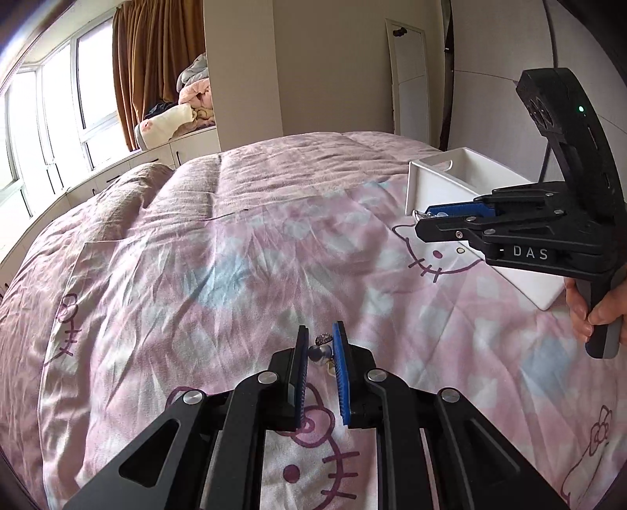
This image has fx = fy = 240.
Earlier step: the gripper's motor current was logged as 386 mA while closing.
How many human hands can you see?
One hand.

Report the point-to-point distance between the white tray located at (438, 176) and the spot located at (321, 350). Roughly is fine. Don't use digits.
Thirty-one centimetres.

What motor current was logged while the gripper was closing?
386 mA

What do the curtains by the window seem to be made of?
They seem to be made of fabric.

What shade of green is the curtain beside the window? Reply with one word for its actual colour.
Brown

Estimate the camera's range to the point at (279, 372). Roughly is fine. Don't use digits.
Nine centimetres.

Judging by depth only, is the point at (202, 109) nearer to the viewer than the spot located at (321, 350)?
No.

